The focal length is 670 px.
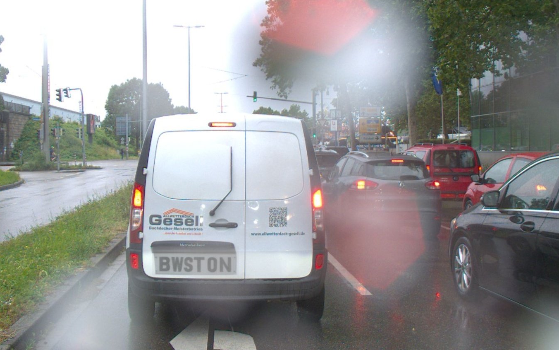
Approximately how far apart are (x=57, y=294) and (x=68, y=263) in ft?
5.94

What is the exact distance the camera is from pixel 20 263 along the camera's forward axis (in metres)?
7.51

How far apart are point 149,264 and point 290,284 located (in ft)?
3.82

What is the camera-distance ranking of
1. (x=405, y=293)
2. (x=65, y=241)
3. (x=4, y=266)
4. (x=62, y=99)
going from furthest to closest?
(x=62, y=99) → (x=405, y=293) → (x=65, y=241) → (x=4, y=266)

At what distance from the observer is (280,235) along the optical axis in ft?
18.0

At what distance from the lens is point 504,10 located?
1798 cm

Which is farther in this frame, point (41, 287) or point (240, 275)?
point (41, 287)

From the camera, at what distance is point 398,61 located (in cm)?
2979

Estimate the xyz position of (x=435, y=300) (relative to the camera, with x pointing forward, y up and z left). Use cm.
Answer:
(1123, -195, -254)

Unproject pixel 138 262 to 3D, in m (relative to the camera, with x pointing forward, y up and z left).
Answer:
(5.46, -0.69, 1.16)

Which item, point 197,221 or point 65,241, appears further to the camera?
point 65,241

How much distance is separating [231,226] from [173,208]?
499 mm

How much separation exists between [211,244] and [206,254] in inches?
3.6

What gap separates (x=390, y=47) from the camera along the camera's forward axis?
33857mm

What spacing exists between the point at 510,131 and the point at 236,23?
41.6 meters

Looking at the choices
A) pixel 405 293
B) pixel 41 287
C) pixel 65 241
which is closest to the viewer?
pixel 41 287

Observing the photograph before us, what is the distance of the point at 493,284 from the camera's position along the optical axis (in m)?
6.57

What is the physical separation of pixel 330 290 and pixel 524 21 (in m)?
14.9

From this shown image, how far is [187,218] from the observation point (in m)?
5.47

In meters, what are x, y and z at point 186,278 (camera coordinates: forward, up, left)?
(5.41, -0.79, 0.76)

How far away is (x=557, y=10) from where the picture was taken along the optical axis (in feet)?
61.5

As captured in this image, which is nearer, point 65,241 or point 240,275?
point 240,275

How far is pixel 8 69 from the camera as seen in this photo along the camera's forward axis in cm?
3054
